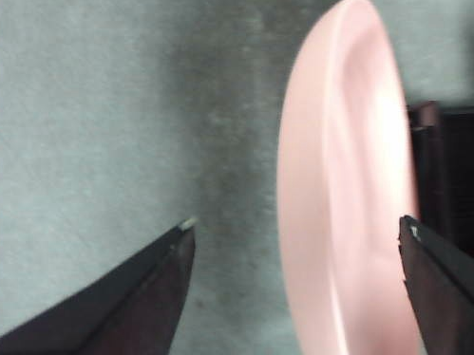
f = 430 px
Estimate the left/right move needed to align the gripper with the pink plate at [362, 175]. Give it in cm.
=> 3.8 cm to the right
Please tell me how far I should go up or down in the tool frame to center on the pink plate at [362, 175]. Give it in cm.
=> 4.9 cm down
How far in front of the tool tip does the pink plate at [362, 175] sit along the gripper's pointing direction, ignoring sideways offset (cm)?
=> Roughly 13.2 cm
